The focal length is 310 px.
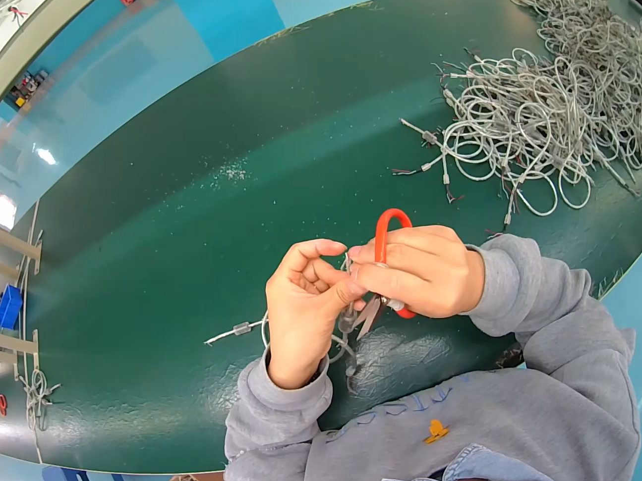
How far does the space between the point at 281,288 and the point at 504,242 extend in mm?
226

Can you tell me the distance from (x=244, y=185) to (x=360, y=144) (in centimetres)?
23.3

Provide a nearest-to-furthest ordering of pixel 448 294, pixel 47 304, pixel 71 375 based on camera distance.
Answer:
1. pixel 448 294
2. pixel 71 375
3. pixel 47 304

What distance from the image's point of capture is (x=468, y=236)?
1.402 feet

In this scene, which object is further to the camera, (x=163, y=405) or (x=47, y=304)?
(x=47, y=304)

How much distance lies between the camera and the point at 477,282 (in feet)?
0.745

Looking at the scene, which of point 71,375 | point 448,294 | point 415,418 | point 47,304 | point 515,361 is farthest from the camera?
point 47,304

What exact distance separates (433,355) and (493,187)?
28.7cm

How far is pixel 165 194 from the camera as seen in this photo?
0.610 m

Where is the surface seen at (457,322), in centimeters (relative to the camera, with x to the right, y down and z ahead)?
(19.9, 11.5, 39.5)

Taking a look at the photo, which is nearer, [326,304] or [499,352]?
[326,304]

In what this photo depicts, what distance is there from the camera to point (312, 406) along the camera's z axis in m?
0.274

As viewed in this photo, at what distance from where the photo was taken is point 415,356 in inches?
15.16

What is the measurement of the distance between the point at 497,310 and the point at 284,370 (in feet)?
0.658

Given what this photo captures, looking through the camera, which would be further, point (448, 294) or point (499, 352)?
point (499, 352)

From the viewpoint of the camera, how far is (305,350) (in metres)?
0.238

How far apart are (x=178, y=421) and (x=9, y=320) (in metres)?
0.804

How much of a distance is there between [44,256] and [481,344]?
44.88 inches

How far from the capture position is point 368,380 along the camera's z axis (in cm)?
38.9

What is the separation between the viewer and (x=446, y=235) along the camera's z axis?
8.37 inches

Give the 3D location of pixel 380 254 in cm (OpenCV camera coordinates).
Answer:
(4.3, 1.0, 22.0)

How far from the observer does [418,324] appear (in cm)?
40.6

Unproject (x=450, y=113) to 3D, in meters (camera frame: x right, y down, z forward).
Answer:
(0.263, -0.247, 0.525)
